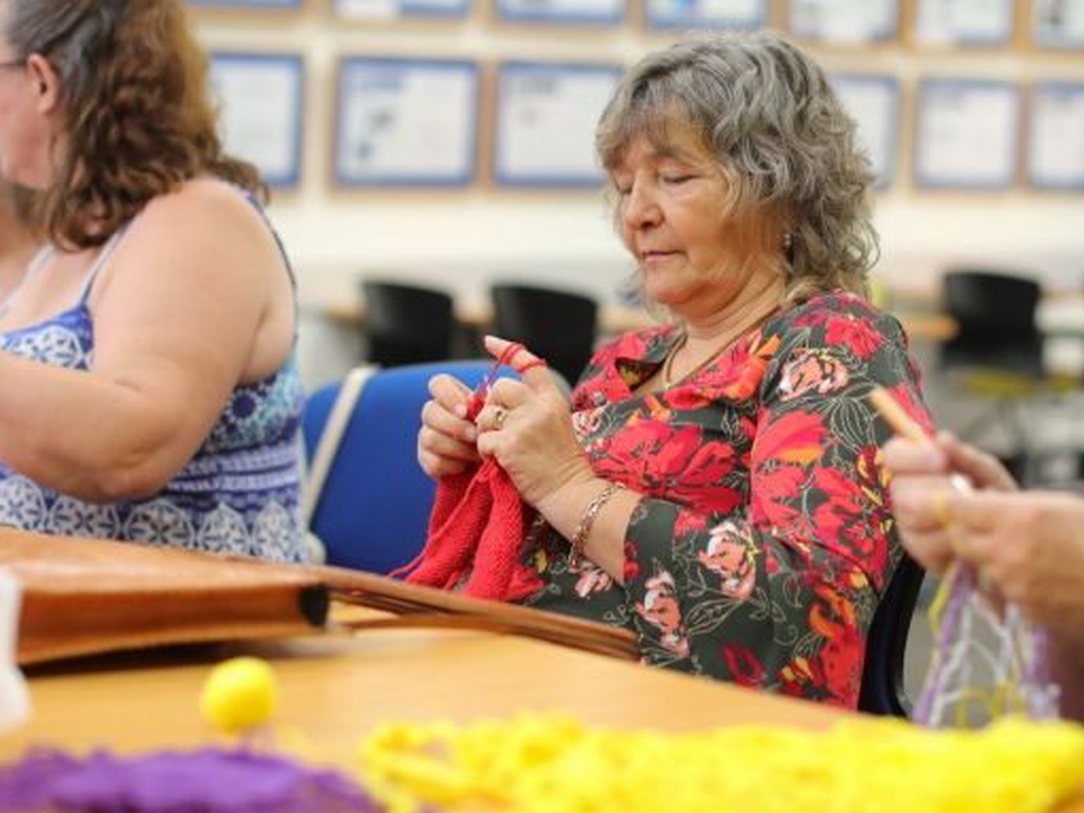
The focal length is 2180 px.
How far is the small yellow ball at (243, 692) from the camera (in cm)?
148.2
